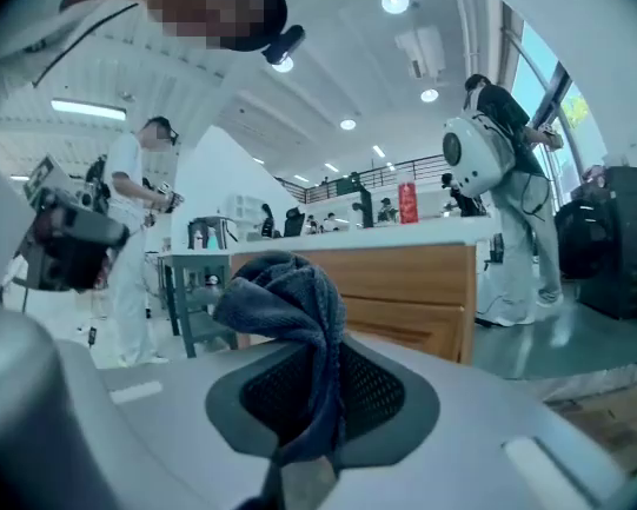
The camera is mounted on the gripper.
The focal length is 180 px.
How far does the camera sit from the sink cabinet at <391, 285>?
1: 0.9 metres 2: 0.1 metres 3: 0.2 metres 4: 0.5 metres
3
How far does the camera sit from the point at <420, 138>?
1: 5.0 metres 2: 2.4 metres 3: 1.2 metres
1
How far does the camera sit from the point at <303, 214>?
1: 1.5 metres 2: 0.9 metres 3: 4.3 metres 4: 2.5 metres
4
How far does the camera sit from the point at <418, 176>?
1: 9.7 metres 2: 5.3 metres
2
